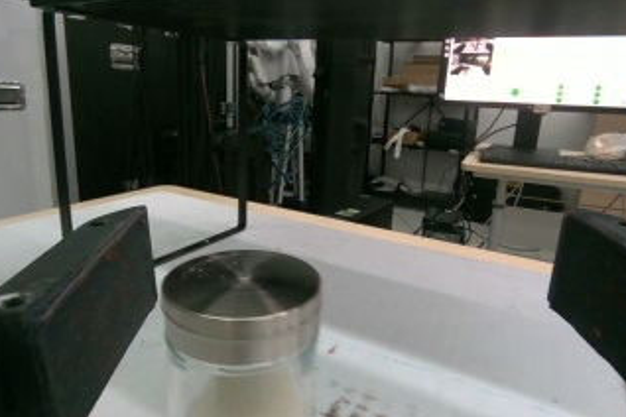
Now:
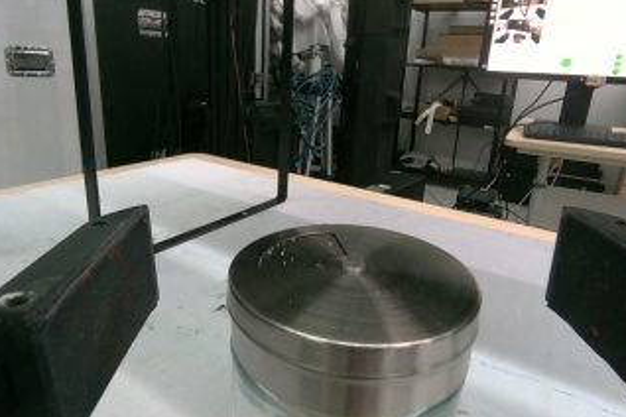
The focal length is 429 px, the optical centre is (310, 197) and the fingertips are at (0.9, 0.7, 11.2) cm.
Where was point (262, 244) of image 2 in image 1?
[188, 265]
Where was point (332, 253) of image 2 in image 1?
[231, 269]
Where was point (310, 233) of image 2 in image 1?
[219, 256]
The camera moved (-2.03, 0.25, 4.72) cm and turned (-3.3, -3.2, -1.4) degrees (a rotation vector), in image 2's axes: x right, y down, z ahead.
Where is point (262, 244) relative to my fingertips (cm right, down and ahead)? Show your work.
Same point in image 1: (188, 265)
Lens distortion: small
Without the rotation = (188, 265) rotated by (3.3, 3.2, 1.4) degrees = (213, 236)
Disparity in x = 213 - 262 = -49 px
Pixels from centre = 213 - 310 = -97 px
Depth = (focal length · move right - pixels from centre · move ahead) / disparity = (429 · (-2.03) - (-97) · 4.72) / (-49) = (-870.87 - (-457.84)) / (-49) = -413.03 / (-49) = 8.4 cm
Right of the camera = (x - centre x) · depth / focal length = (262 - 310) · 8.4 / 429 = -0.9 cm
Down from the camera = (y - centre y) · depth / focal length = (244 - 197) · 8.4 / 429 = 0.9 cm
Offset = (right, down, depth) - fingertips = (-0.9, 0.9, 8.4) - (0.9, 0.7, 11.2) = (-1.8, 0.2, -2.8) cm
Would closing now pinch that exact spot? maybe
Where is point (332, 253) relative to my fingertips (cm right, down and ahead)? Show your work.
Same point in image 1: (231, 269)
Lens distortion: small
Without the rotation = (231, 269) rotated by (3.3, 3.2, 1.4) degrees = (255, 242)
Disparity in x = 255 - 332 = -77 px
Pixels from centre = 255 - 310 = -55 px
Depth = (focal length · move right - pixels from centre · move ahead) / disparity = (429 · (-2.03) - (-55) · 4.72) / (-77) = (-870.87 - (-259.6)) / (-77) = -611.27 / (-77) = 7.9 cm
Right of the camera = (x - centre x) · depth / focal length = (332 - 310) · 7.9 / 429 = 0.4 cm
Down from the camera = (y - centre y) · depth / focal length = (253 - 197) · 7.9 / 429 = 1.0 cm
Offset = (right, down, depth) - fingertips = (0.4, 1.0, 7.9) - (0.9, 0.7, 11.2) = (-0.5, 0.3, -3.3) cm
Would closing now pinch that exact spot? maybe
